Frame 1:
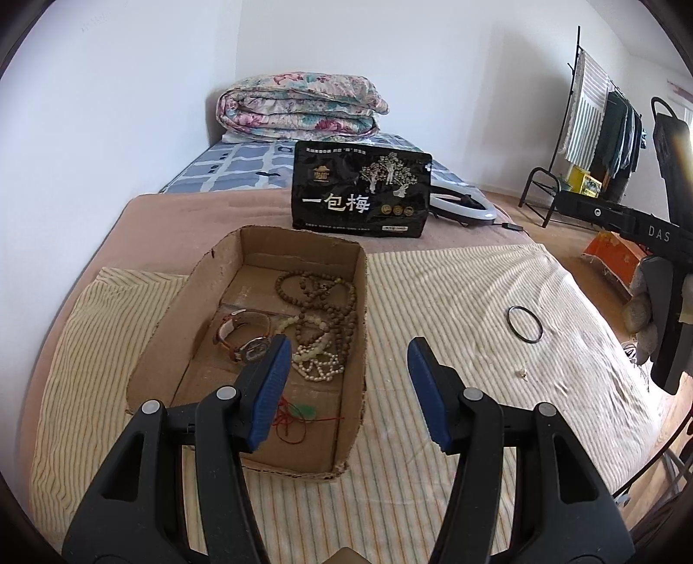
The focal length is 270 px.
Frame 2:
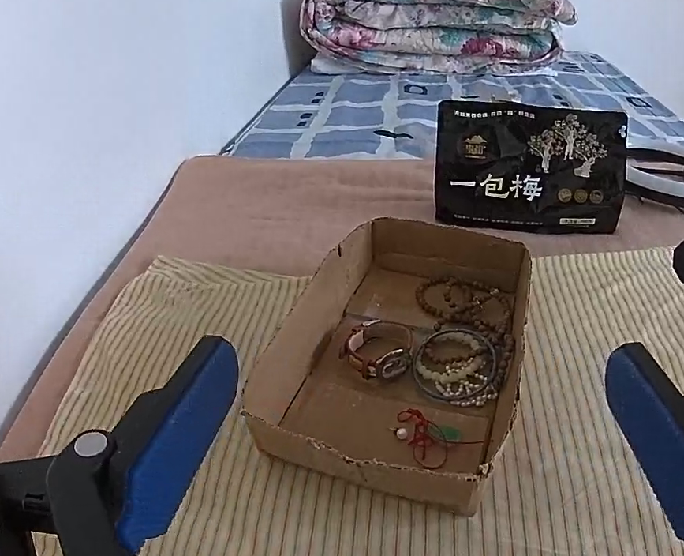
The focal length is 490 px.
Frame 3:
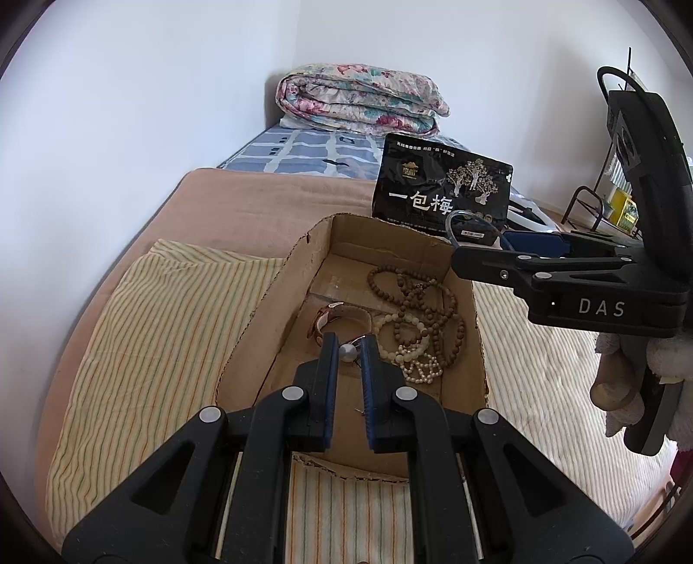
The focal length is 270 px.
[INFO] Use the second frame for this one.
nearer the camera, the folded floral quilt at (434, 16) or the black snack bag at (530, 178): The black snack bag.
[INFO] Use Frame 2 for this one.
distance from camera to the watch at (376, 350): 0.423 m.
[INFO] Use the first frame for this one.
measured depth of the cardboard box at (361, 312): 0.243 m.
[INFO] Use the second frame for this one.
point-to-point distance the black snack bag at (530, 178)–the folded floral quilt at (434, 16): 0.813 m.
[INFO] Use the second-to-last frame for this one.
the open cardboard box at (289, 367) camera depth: 0.379 m.
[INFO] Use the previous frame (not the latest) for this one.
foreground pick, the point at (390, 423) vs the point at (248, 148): The point at (390, 423).
